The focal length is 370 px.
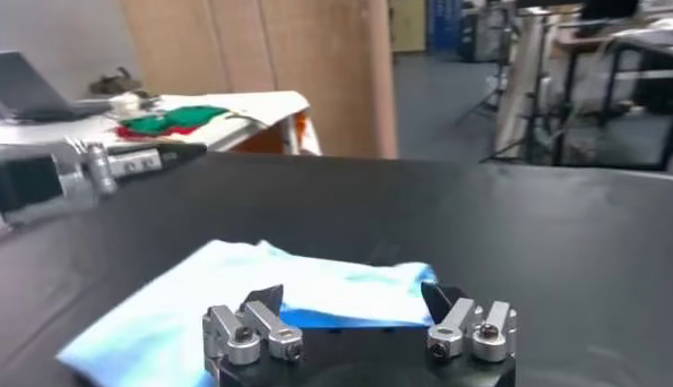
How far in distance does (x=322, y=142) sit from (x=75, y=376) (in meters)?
1.82

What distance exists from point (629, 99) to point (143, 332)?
398.2cm

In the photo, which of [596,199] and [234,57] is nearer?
[596,199]

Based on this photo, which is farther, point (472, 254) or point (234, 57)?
point (234, 57)

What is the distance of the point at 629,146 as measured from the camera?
2.46m

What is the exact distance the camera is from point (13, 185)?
181mm

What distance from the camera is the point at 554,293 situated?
0.33 m

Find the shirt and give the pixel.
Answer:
[311,290]

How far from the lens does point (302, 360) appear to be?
0.491ft

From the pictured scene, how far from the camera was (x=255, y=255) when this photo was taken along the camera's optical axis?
40.6 centimetres

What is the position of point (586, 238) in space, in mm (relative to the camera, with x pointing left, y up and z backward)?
(-267, -48, -393)

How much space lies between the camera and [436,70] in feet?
17.47

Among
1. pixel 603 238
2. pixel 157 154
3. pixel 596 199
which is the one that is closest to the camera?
pixel 157 154

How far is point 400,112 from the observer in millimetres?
3783

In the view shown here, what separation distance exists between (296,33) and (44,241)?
1.54 m

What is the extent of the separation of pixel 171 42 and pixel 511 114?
212.1cm

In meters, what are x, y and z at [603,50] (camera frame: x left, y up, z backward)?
(-1.188, 0.635, -1.660)

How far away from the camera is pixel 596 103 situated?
3178 millimetres
